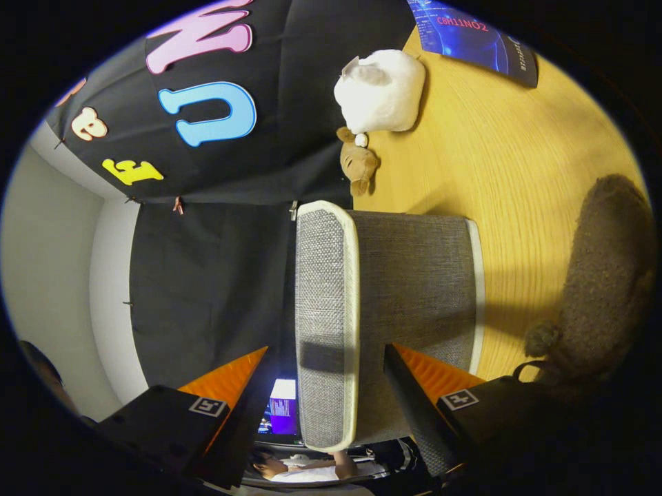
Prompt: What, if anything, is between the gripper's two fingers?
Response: Part of the grey fabric box

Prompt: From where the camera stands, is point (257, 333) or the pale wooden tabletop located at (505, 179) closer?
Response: The pale wooden tabletop located at (505, 179)

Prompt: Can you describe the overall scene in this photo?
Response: A fisheye view shows a gripper with orange-lined fingers near a grey woven fabric box with cream trim on a pale wooden table. Brown fuzzy items, a white soft object and a blue printed item are also around the table. Black cloth with colourful letters hangs beside it.

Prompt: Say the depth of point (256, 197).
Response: 111.0 centimeters

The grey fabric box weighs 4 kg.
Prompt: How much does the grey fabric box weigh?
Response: The grey fabric box weighs 4 kg.

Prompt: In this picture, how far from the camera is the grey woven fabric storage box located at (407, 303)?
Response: 17.2 centimeters

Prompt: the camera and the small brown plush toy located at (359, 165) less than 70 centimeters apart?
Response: Yes

